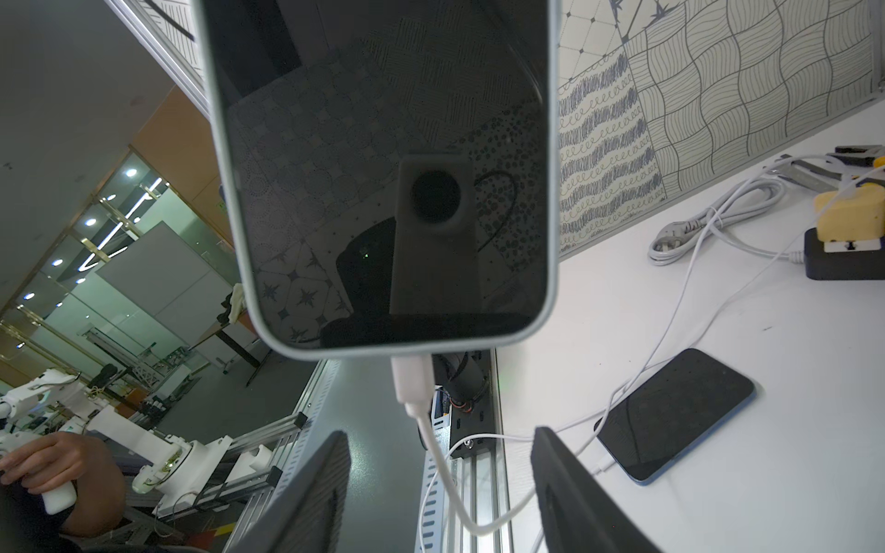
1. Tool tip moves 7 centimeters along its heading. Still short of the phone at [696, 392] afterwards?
Yes
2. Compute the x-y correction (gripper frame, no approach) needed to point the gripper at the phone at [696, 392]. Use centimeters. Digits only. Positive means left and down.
(-26.6, 16.2)
